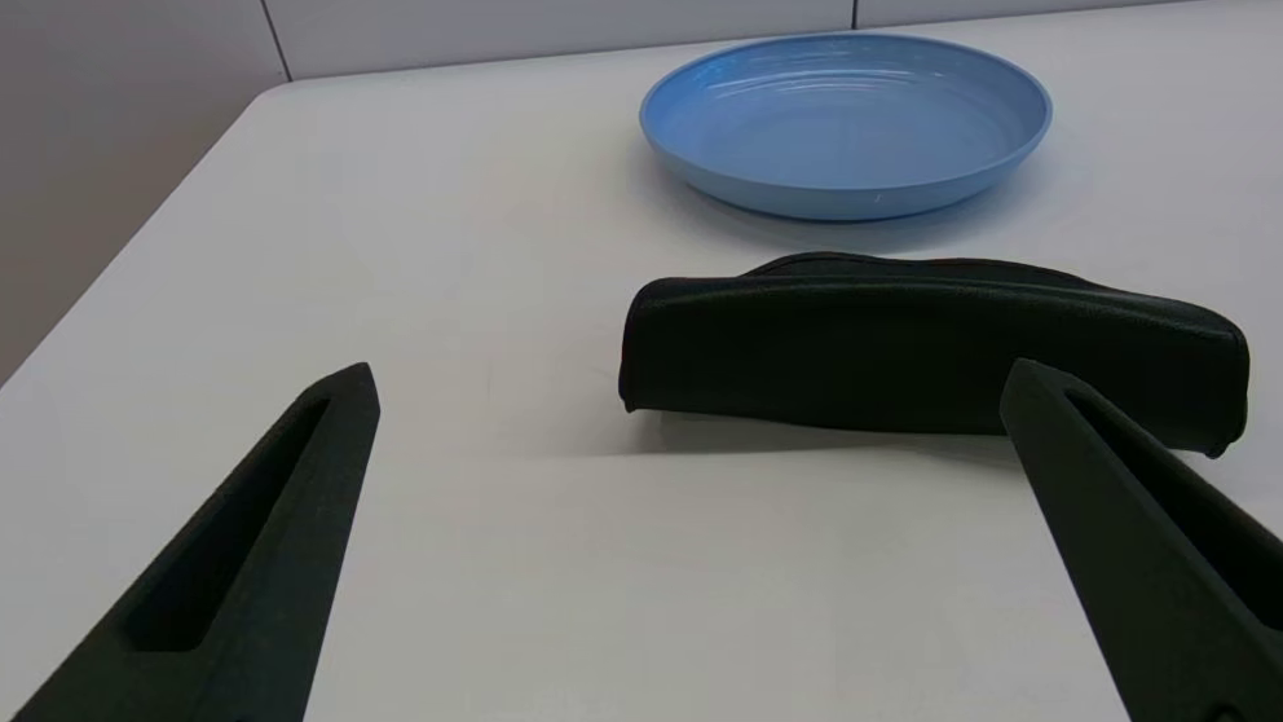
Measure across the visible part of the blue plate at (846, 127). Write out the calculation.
Physical size ~ 19.5 cm
Edges: (642, 127), (1049, 127)
Size in pixels = 1049 - 642 = 407 px
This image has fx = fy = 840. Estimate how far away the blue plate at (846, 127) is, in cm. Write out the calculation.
Distance = focal length * physical size / size in pixels = 840 * 19.5 / 407 = 40.2 cm
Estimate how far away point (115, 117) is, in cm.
60.7
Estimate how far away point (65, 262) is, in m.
0.686
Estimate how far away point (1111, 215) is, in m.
0.370
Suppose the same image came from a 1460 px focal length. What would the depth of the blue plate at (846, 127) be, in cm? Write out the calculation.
Distance = focal length * physical size / size in pixels = 1460 * 19.5 / 407 = 70.0 cm
